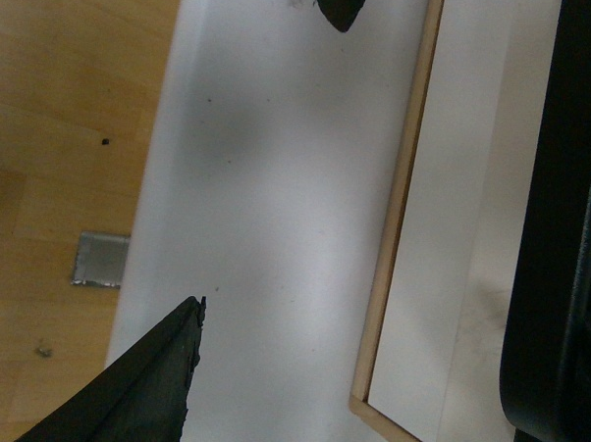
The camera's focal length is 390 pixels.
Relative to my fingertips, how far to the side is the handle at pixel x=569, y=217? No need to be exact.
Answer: Right by 2 in
